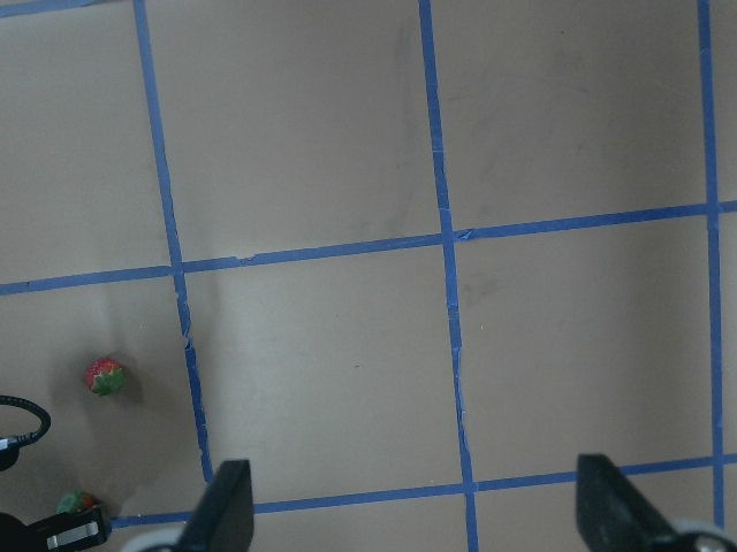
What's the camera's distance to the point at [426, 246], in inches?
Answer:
About 19 inches
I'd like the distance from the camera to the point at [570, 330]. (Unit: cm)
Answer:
About 48 centimeters
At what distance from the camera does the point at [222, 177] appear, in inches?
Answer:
About 18 inches
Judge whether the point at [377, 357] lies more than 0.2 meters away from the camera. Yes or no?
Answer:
Yes
